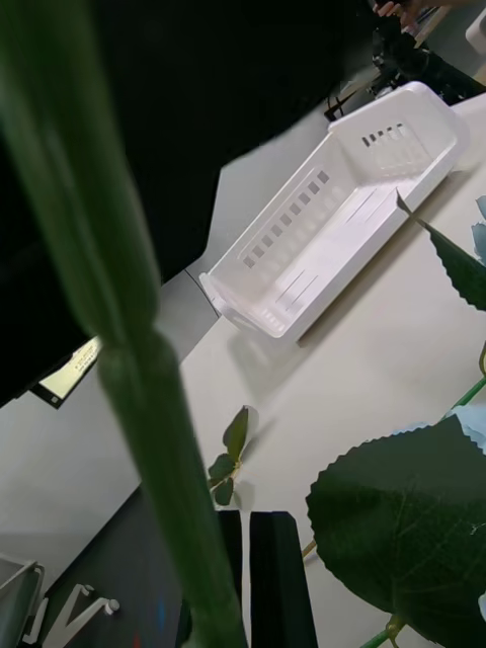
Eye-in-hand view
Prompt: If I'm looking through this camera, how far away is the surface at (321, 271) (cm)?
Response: ~61.6 centimetres

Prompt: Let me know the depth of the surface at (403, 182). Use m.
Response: ~0.596 metres

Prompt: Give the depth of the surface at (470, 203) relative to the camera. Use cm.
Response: ~43.9 centimetres

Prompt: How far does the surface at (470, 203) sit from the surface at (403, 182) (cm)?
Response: ~17.6 centimetres

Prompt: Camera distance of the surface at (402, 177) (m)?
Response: ~0.605 metres

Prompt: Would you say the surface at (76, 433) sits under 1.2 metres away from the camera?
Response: no

